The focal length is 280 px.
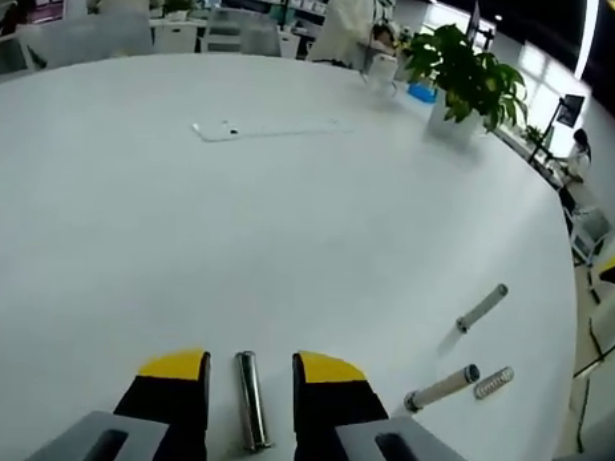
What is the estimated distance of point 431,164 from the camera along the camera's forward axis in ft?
1.659

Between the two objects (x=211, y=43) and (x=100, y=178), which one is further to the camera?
(x=211, y=43)

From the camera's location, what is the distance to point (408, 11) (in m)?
4.265

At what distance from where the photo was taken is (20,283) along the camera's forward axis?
119mm

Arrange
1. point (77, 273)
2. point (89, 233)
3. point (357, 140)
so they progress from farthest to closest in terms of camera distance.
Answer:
1. point (357, 140)
2. point (89, 233)
3. point (77, 273)

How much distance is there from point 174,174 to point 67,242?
129 millimetres

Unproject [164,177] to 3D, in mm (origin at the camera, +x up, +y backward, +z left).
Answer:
(53, -249, 141)

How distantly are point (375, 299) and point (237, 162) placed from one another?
0.205 m

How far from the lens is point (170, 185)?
24.4 centimetres

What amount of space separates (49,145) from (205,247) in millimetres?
269

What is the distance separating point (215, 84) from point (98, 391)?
1.865ft

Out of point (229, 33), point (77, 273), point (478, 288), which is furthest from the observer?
point (229, 33)

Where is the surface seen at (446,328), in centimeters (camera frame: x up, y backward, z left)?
(-8.7, -22.1, -12.9)

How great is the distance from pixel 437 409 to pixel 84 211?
328mm

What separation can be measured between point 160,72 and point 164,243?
0.542 metres

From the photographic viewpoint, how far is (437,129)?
71.4cm

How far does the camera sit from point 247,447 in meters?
0.114

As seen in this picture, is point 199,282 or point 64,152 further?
point 64,152

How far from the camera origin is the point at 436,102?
70.2cm

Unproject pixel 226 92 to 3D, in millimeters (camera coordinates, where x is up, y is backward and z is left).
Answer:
(267, -479, 147)

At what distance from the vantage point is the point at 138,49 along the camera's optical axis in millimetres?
782

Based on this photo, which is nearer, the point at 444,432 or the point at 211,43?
the point at 444,432

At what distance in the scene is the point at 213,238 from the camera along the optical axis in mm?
214
